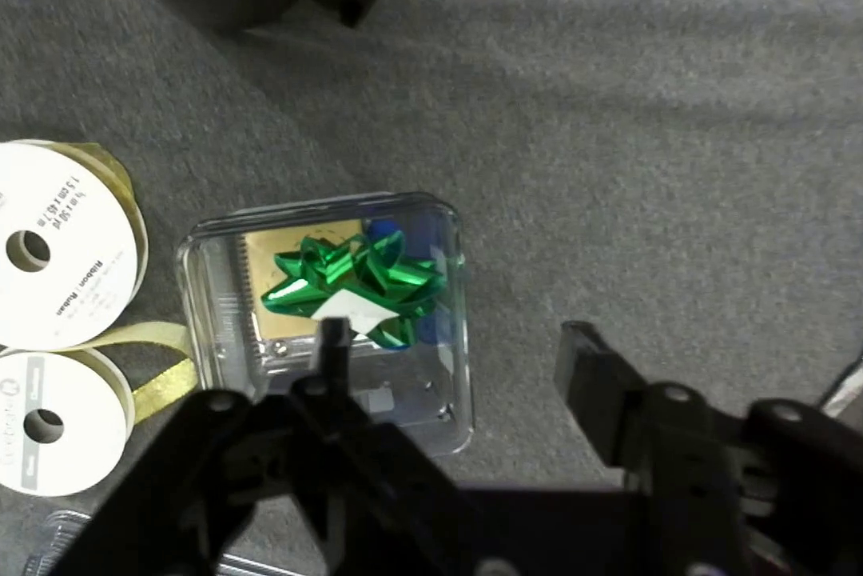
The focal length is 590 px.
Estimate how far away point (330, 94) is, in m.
0.285
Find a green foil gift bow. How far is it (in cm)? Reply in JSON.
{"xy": [364, 266], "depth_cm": 21.6}
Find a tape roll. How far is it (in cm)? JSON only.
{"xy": [45, 189], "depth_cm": 26.4}
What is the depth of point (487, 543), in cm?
7.3
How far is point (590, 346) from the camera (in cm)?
15.0
